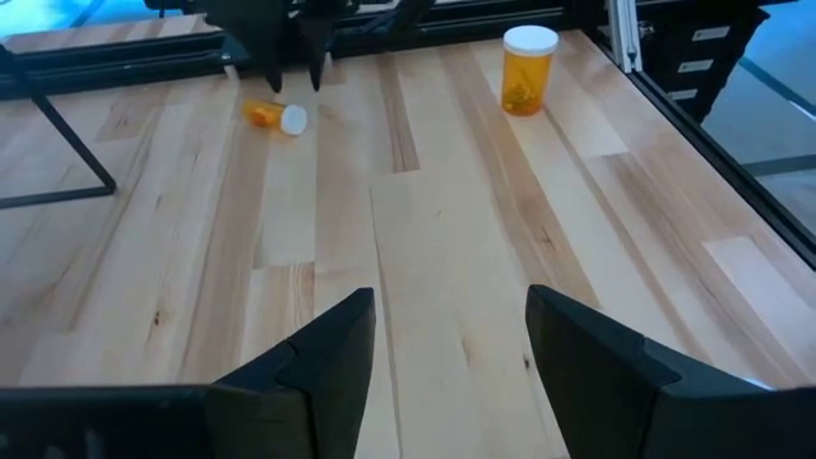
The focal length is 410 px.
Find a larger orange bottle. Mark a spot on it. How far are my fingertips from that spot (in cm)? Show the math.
Where the fingertips would meet: at (450, 306), depth: about 11.0 cm
Larger orange bottle: at (529, 70), depth: about 35.5 cm
Ahead = object depth - fingertip depth = 35.5 - 11.0 = 24.5 cm
Right of the fingertips: about 9.1 cm
Down from the fingertips: about -16.0 cm
Total distance = sqrt(ahead^2 + right^2 + down^2) = sqrt(24.5^2 + 9.1^2 + (-16.0)^2) = 30.6 cm
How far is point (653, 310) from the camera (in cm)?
24.9
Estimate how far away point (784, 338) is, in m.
0.233
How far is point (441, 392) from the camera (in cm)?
22.4
